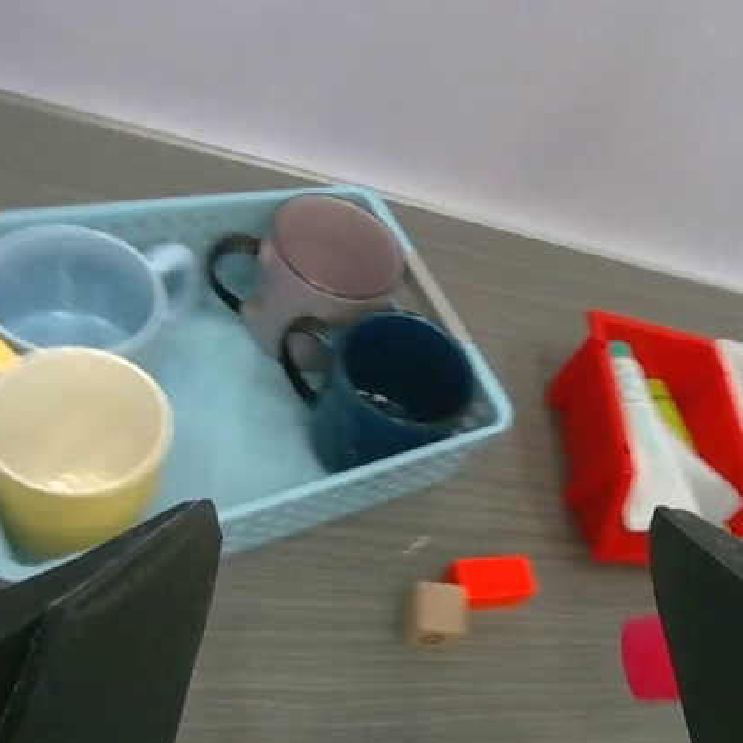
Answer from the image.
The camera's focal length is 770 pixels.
**Question:** Which would the camera see as farther away: the light blue mug located at (66, 288) or the cream-yellow mug located at (71, 415)?
**Answer:** The light blue mug.

**Question:** i wonder if the small wooden block located at (437, 603) is wider than 2 centimetres
Write 1 for yes and 0 for no.
**Answer:** 1

**Question:** the navy mug located at (380, 417) or the blue basket nearer to camera
**Answer:** The navy mug.

